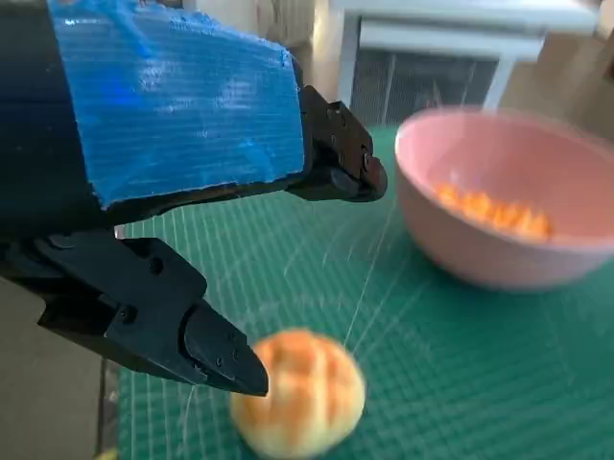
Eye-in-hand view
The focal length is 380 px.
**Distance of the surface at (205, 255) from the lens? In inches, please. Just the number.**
13.2

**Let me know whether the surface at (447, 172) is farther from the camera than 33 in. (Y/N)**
N.

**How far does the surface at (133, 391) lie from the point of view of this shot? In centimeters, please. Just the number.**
24.3

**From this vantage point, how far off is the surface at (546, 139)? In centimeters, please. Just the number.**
34.7

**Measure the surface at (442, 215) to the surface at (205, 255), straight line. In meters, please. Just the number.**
0.202

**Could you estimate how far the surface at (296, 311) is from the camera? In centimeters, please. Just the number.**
29.6

